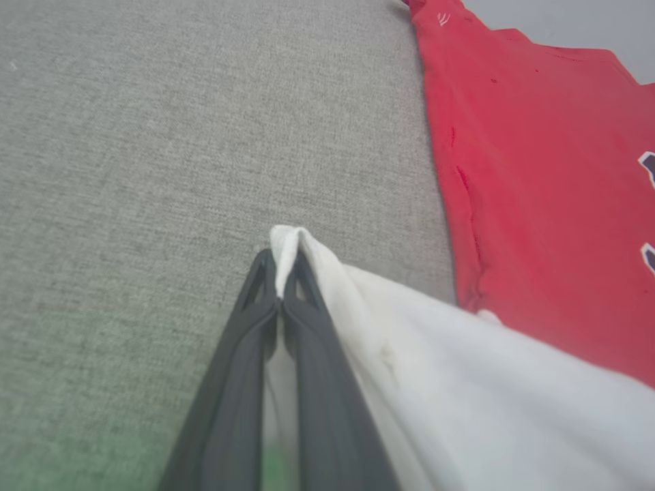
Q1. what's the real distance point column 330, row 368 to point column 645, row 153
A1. 26.6 cm

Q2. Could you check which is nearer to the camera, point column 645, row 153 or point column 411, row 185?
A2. Point column 411, row 185

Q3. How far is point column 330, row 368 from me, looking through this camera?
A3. 6.6 cm

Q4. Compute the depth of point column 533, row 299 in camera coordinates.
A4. 12.7 cm

